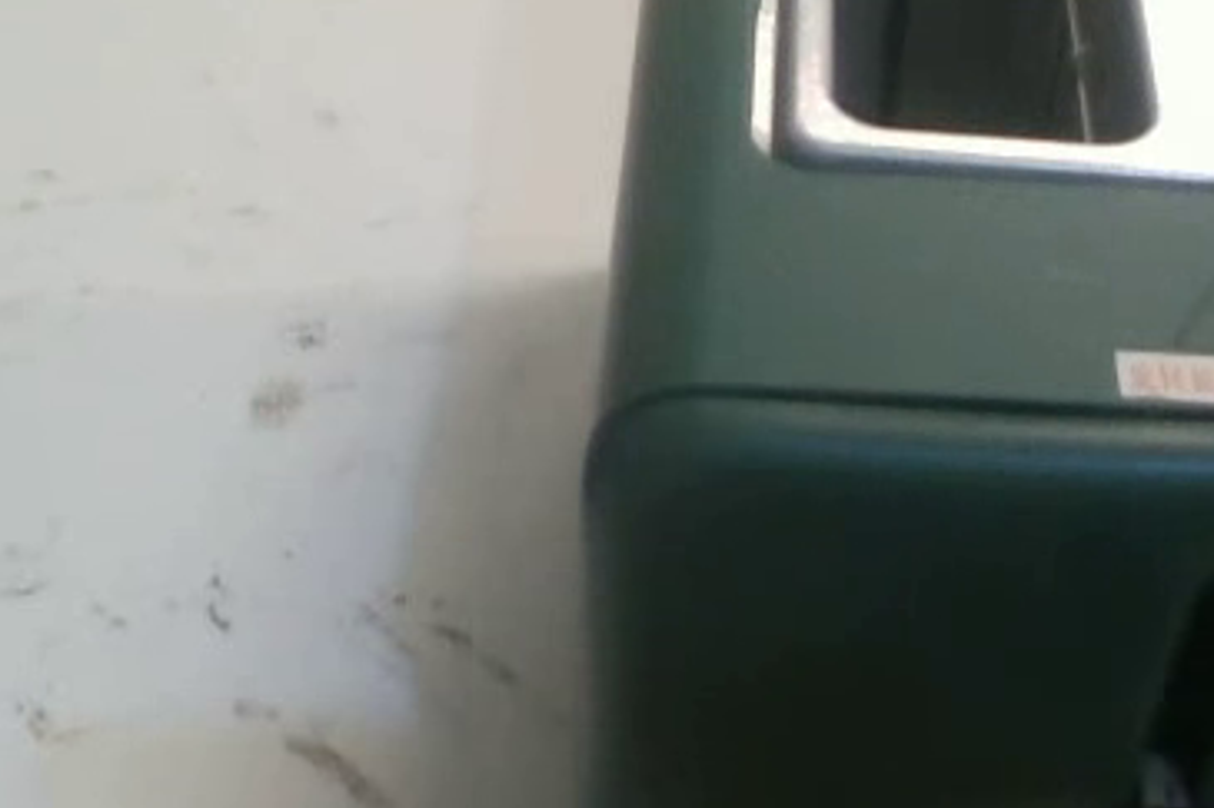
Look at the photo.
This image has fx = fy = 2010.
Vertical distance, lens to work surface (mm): 283
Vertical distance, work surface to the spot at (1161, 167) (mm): 158
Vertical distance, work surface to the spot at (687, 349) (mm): 157
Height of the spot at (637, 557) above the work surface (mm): 142
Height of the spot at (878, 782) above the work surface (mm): 110
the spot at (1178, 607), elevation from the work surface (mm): 140
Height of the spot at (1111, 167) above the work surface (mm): 159
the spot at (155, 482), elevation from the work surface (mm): 0
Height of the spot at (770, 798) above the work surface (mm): 106
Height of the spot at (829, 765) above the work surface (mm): 112
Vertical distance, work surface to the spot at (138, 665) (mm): 0
